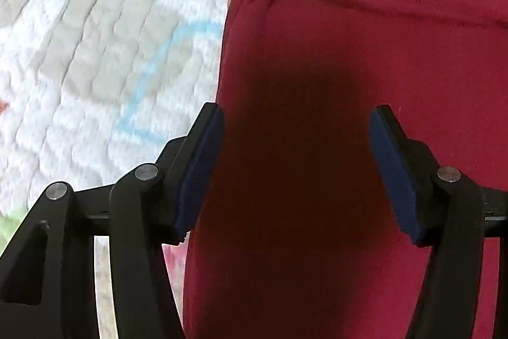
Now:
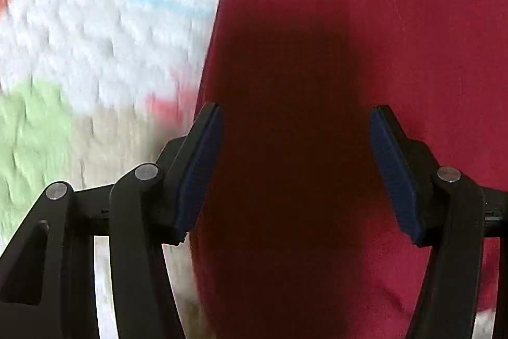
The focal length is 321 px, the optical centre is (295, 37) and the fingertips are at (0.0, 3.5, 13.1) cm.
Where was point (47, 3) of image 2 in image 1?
[34, 124]
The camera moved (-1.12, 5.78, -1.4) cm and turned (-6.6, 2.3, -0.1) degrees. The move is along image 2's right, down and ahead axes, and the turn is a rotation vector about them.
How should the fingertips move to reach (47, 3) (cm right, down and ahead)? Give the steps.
Same point in image 1: (34, 124)
Lens distortion: too large to triangulate
Estimated depth ≈ 15.7 cm
Right of the camera ≈ -15.6 cm
Down from the camera ≈ -2.1 cm
From the fingertips = (right, down, depth) - fingertips = (-15.6, -2.1, 15.7) - (0.0, 3.5, 13.1) = (-15.6, -5.6, 2.6) cm
Between the fingers? no
